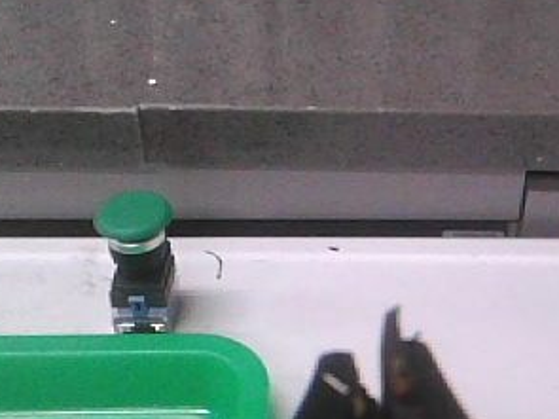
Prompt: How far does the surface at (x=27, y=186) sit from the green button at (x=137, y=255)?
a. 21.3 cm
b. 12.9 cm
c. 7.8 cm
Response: b.

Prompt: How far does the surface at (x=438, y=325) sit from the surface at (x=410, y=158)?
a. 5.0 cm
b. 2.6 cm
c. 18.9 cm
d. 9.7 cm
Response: d.

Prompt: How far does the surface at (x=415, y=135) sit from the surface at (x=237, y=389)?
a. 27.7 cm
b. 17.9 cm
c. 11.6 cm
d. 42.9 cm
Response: b.

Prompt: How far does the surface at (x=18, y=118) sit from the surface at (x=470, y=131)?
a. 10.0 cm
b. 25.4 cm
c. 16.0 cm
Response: b.

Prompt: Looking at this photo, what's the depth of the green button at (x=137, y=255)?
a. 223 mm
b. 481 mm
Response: b.

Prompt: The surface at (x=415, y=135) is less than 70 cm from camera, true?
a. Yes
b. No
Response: a.

